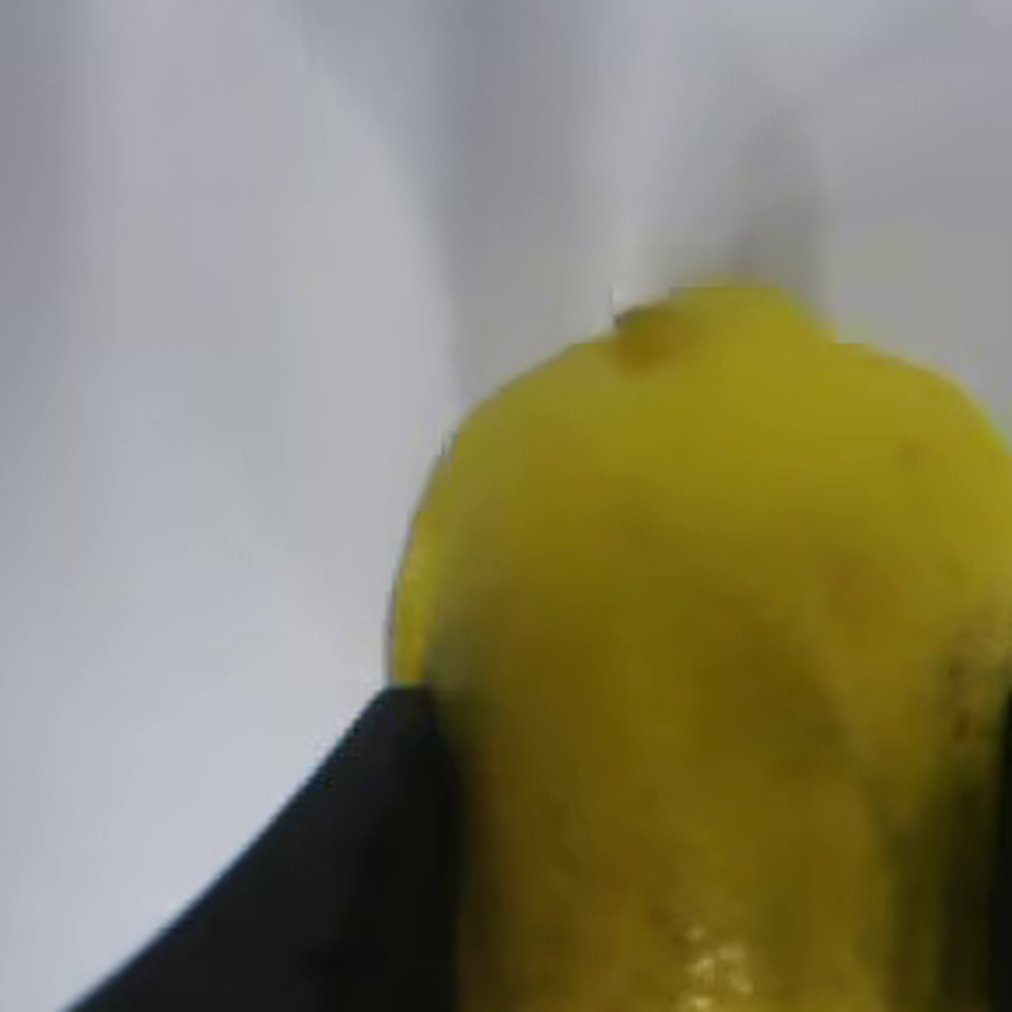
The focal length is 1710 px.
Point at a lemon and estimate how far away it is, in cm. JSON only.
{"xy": [719, 614], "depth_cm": 10.5}
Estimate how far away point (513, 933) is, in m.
0.107
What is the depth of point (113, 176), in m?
0.143
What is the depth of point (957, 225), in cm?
13.7
